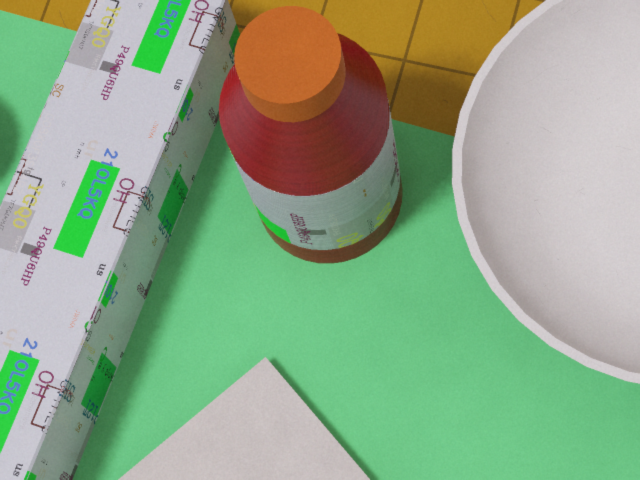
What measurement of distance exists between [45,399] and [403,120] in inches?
6.30

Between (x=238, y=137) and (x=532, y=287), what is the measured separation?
0.111 meters

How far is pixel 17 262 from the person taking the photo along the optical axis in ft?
1.573

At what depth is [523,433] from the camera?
48.6 centimetres

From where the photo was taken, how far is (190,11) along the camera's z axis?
0.502 m

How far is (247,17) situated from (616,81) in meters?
0.136

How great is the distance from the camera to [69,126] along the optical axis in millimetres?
493

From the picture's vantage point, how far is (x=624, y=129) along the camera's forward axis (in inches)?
20.16

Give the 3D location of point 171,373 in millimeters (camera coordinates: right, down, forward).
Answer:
(-50, 45, 506)

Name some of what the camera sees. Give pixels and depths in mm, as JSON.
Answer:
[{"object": "bottle", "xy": [312, 136], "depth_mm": 430}]

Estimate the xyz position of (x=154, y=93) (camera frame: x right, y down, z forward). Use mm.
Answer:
(-54, -48, 494)

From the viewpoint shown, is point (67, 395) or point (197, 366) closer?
point (67, 395)

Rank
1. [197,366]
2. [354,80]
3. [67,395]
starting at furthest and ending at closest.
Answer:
[197,366] > [67,395] > [354,80]

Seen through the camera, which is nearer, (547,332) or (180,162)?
(547,332)

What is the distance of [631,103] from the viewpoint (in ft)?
1.688

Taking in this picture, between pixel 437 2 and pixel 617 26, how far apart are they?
70 mm

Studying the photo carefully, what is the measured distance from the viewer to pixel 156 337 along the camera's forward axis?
0.511 metres

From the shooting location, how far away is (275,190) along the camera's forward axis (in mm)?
452
